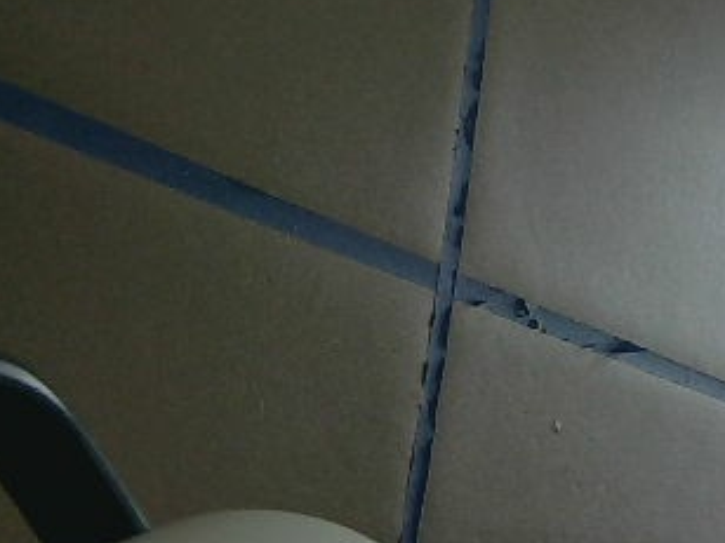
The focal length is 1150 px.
Okay, how far behind the surface at (457, 410) does the surface at (624, 118) sit (millimetres)?
Answer:
About 76mm
What's the extra depth of the surface at (514, 34) beyond the surface at (304, 224) (millimetres)?
Answer:
About 70mm
Need to know the nearer one: the surface at (104, 1) or the surface at (570, 203).
Answer:
The surface at (104, 1)
If you measured straight from the surface at (302, 128) to the surface at (570, 203) with a ruler, what would you get (millimetres)?
Answer:
About 133mm
